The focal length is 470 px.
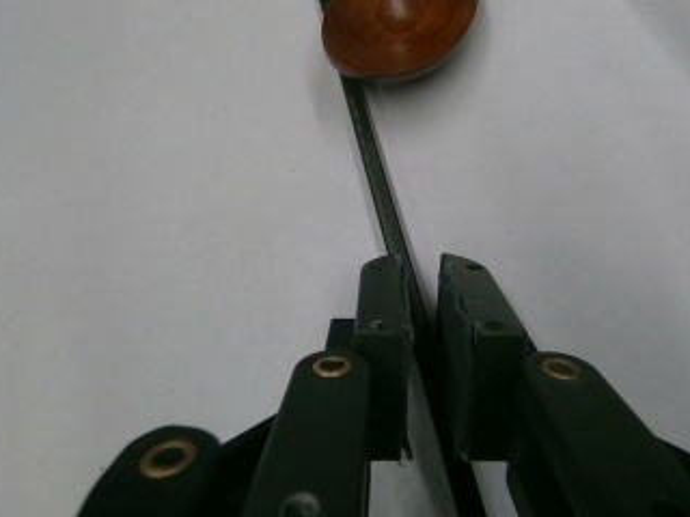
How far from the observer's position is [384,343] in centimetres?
6.8

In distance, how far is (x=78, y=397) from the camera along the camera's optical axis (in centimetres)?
11.1

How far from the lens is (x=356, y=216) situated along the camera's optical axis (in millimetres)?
122

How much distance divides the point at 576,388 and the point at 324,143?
94mm

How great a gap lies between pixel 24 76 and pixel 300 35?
8.9 centimetres

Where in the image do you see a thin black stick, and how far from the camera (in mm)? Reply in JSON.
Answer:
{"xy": [378, 173], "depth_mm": 126}

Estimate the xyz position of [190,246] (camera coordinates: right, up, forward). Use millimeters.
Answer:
(-39, 3, 123)

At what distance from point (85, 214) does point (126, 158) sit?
0.063ft

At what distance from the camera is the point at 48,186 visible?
13.6 cm

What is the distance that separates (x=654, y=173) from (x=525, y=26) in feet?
0.197

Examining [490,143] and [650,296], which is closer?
[650,296]

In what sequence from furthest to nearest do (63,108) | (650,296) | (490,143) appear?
(63,108)
(490,143)
(650,296)

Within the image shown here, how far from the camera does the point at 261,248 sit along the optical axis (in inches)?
4.75

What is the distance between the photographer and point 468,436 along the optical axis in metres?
0.070

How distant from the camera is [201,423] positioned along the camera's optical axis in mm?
105

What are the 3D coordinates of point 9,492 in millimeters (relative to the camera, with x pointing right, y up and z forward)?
(-72, -50, 104)

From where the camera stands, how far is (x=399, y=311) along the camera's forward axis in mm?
73

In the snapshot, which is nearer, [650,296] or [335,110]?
[650,296]
